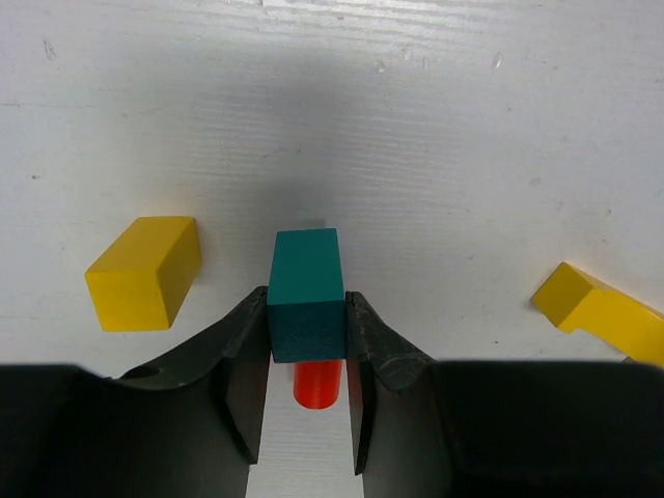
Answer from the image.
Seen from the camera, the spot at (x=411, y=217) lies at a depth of eighteen centimetres.
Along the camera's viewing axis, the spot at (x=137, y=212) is eighteen centimetres out.
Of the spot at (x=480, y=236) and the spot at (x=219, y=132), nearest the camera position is the spot at (x=219, y=132).
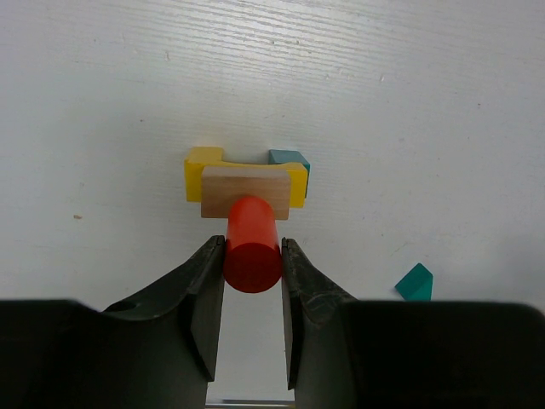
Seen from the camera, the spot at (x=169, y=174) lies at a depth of twenty-eight centimetres.
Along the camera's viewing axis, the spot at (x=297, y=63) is twenty-six centimetres out.
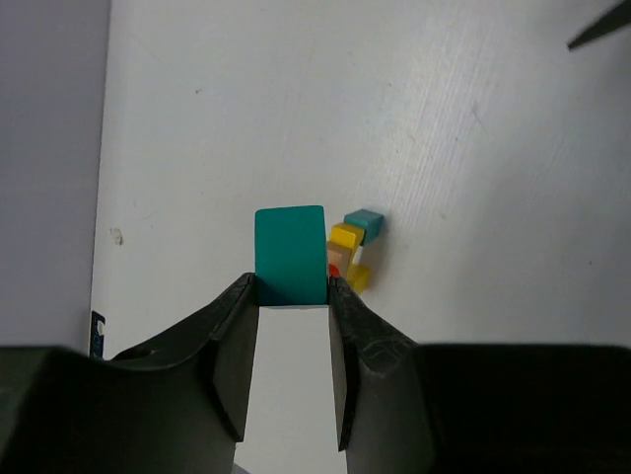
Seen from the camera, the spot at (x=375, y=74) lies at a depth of thirty-eight centimetres.
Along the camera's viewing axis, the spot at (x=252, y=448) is fifty-six centimetres out.
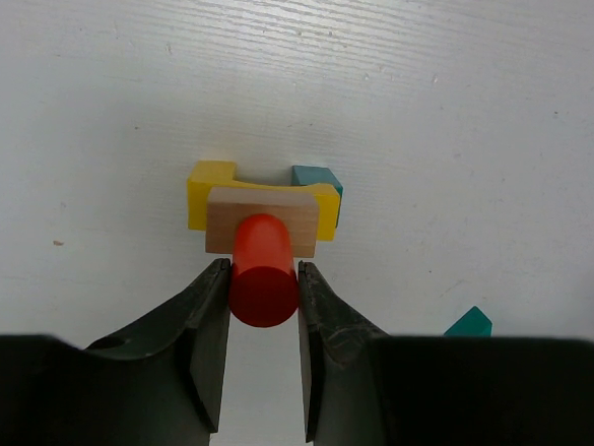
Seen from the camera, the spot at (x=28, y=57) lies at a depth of twenty-three centimetres.
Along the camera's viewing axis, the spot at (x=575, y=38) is twenty-six centimetres out.
